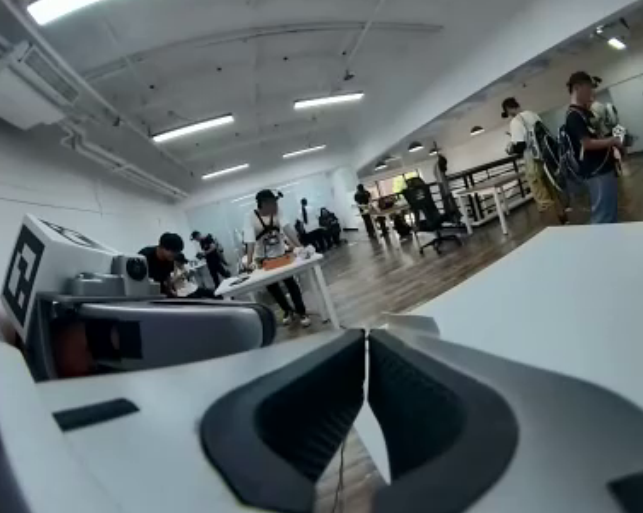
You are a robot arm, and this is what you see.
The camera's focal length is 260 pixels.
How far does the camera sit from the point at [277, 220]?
Approximately 2.43 m.
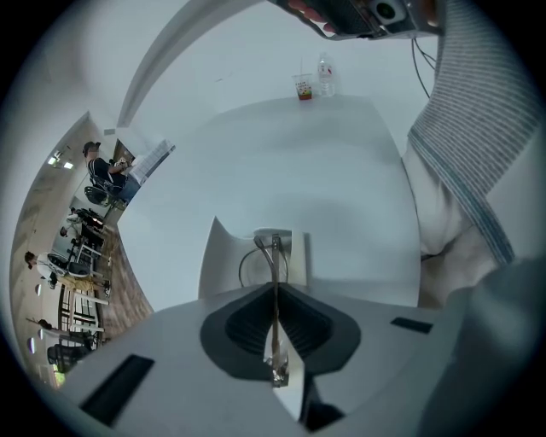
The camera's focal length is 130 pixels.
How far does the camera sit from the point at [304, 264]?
Approximately 0.13 m.
